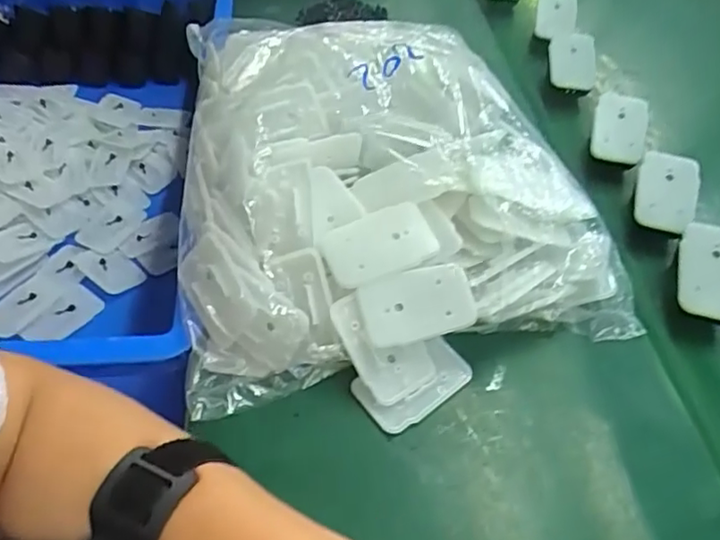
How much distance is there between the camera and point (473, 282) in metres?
0.37

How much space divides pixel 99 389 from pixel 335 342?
130 mm

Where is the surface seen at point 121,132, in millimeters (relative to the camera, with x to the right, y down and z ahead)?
(-268, -154, 667)

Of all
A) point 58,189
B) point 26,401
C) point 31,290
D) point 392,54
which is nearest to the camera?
point 26,401

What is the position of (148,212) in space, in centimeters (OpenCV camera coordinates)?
(-22.0, -6.0, 61.8)

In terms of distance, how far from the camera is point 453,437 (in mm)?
346

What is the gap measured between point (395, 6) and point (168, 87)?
0.29m

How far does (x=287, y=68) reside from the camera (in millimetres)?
425

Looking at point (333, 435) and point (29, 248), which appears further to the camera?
point (29, 248)

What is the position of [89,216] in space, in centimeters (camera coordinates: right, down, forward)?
(-27.5, -5.4, 60.3)

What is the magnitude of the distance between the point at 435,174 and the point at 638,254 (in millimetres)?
187

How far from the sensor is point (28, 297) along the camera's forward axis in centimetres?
54.0

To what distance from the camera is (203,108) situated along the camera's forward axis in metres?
0.43

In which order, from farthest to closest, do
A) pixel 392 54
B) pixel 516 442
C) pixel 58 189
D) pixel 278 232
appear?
pixel 58 189, pixel 392 54, pixel 278 232, pixel 516 442

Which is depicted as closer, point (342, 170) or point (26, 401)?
point (26, 401)

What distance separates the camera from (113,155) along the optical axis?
63.6 cm

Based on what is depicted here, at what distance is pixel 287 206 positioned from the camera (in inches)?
15.05

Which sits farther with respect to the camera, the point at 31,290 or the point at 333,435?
the point at 31,290

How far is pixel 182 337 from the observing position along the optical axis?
0.37 m

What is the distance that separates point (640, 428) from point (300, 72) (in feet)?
1.05

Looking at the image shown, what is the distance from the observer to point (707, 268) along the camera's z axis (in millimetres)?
392

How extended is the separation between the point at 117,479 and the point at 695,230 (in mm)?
379

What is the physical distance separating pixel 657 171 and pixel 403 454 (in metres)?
0.29
